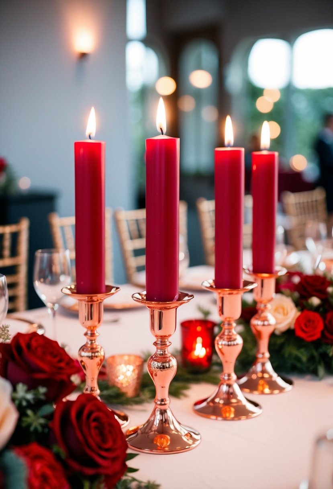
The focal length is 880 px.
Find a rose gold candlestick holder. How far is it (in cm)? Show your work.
Position in the image: (162, 376)
Edges: (162, 303), (162, 453)
Span in the image = 453 − 303 = 150 px
Physical span ≈ 16.9 cm
Distance from the camera = focal length × physical span / span in the image = 880 × 16.9 / 150 = 99.1 cm
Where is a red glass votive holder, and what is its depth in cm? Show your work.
Position in the image: (197, 344)
Edges: (196, 372), (198, 319)
Span in the image = √((198 − 196)² + (372 − 319)²) = 53 px
Physical span ≈ 7.3 cm
Distance from the camera = focal length × physical span / span in the image = 880 × 7.3 / 53 = 121.2 cm
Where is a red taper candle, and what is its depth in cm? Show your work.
Position in the image: (161, 214)
Edges: (161, 99), (161, 300)
Span in the image = 300 − 99 = 201 px
Physical span ≈ 21.9 cm
Distance from the camera = focal length × physical span / span in the image = 880 × 21.9 / 201 = 95.9 cm
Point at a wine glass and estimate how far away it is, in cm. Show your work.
Position in the image: (51, 278)
Edges: (52, 249), (53, 337)
Span in the image = √((53 − 52)² + (337 − 249)²) = 88 px
Physical span ≈ 13.2 cm
Distance from the camera = focal length × physical span / span in the image = 880 × 13.2 / 88 = 132.0 cm
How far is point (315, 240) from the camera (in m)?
1.732
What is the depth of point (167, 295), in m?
0.966
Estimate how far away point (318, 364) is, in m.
1.214
